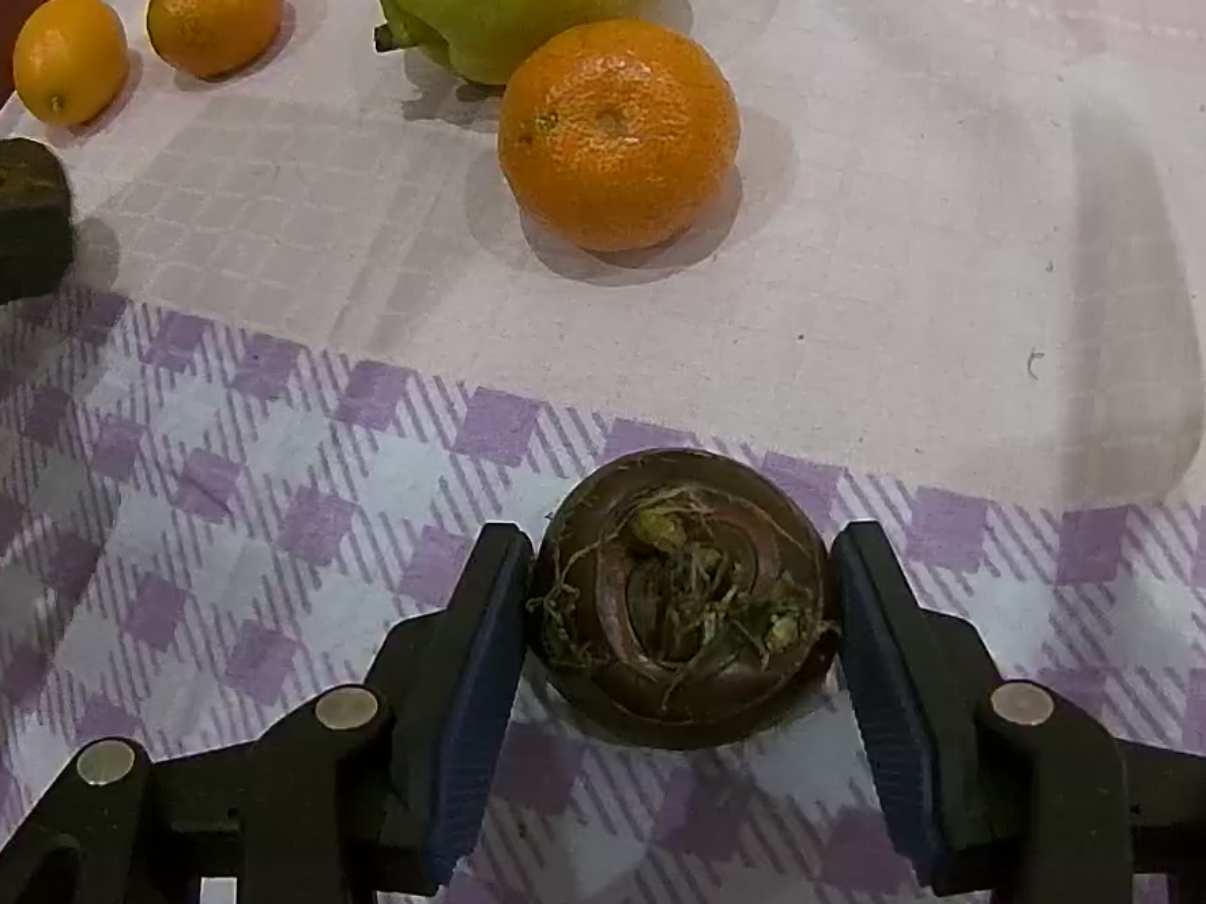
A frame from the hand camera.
> If the arm picks up objects in order from the right of the image to the left, which does it grab first, the small orange at (x=218, y=2) or the large orange at (x=618, y=119)?
the large orange
> To push the small orange at (x=218, y=2) away from the large orange at (x=618, y=119), which side of the small orange at (x=218, y=2) does my hand go on, left or right, from the camera's view?
right
